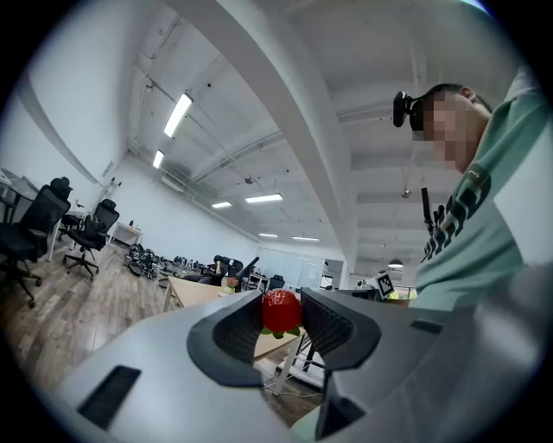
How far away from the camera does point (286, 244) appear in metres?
6.916

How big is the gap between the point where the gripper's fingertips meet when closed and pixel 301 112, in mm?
990

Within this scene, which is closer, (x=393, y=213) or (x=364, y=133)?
(x=364, y=133)

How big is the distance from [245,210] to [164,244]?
3994 millimetres

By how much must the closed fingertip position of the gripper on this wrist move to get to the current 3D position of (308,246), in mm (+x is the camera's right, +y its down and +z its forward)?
(1462, 1101, 6309)

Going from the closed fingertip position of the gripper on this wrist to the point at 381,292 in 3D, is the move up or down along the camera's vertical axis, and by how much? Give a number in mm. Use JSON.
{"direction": "down", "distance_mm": 125}

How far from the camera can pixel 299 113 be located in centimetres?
71.3

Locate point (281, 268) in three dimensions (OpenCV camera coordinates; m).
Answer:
(0.081, 2.288, 6.365)

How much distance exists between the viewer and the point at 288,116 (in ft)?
2.459

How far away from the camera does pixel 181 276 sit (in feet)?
11.154

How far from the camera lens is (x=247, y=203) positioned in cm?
584.1

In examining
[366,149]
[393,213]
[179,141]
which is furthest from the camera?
[393,213]

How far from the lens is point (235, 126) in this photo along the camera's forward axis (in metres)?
2.189

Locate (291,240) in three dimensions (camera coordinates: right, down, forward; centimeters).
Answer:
(63.1, 93.7, 681.1)

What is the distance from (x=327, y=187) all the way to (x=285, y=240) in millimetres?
5781

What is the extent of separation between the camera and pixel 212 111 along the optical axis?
1.872m

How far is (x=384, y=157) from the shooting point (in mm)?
2044

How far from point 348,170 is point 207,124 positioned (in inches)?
118.27

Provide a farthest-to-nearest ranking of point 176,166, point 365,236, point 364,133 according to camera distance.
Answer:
point 365,236 → point 176,166 → point 364,133

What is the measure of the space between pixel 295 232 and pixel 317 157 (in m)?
6.300

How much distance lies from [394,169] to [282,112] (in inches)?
106.47

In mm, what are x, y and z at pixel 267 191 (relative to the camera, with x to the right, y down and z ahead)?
(-428, -1108, 4487)

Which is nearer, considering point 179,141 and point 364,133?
point 364,133

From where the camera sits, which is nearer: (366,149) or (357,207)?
(366,149)

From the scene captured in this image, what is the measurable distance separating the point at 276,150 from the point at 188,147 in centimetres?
252.9

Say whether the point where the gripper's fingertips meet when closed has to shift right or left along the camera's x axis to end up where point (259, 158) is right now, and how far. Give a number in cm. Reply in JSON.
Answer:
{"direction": "left", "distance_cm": 51.1}

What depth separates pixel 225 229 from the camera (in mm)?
6406
